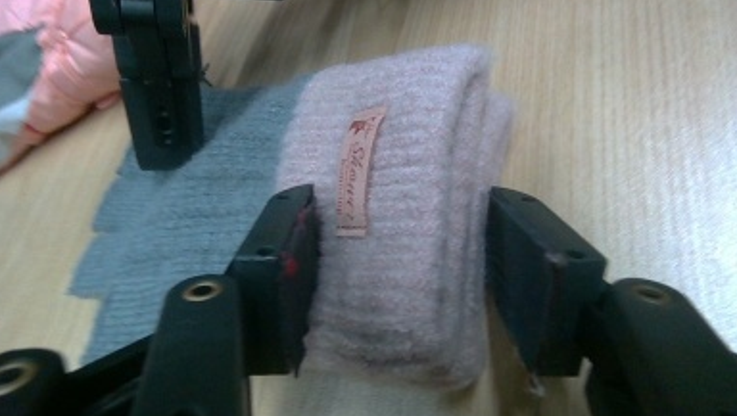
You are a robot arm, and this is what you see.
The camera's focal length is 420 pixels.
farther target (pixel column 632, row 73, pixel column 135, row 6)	pixel column 632, row 73
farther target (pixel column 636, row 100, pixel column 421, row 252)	pixel column 636, row 100
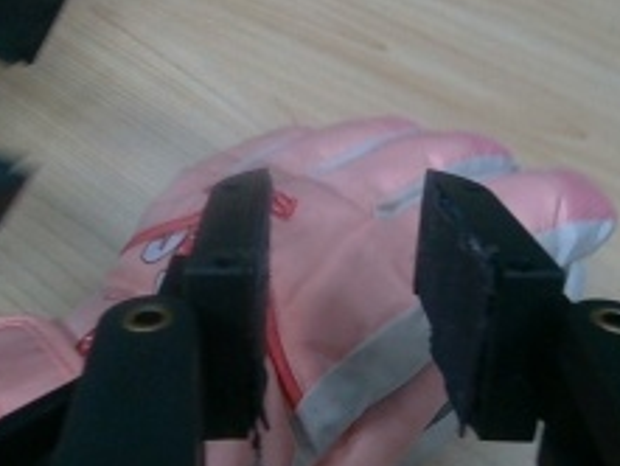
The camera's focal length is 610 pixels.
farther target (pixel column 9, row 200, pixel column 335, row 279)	pixel column 335, row 279
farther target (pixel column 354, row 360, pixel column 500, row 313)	pixel column 354, row 360
